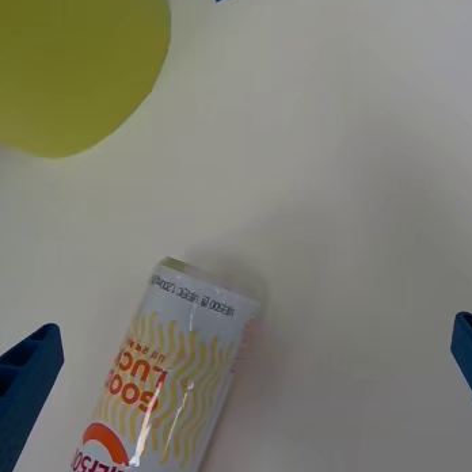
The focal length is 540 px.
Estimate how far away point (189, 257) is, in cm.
29.3
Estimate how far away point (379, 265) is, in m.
0.251
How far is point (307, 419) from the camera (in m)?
0.238
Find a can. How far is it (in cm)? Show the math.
Location: (151, 437)
Endpoints: (93, 414), (201, 459)
Apparent span = sqrt((201 - 93)^2 + (459 - 414)^2) = 117 px
True span: about 5.0 cm
Distance = focal length * true span / apparent span = 540 * 5.0 / 117 = 23.1 cm
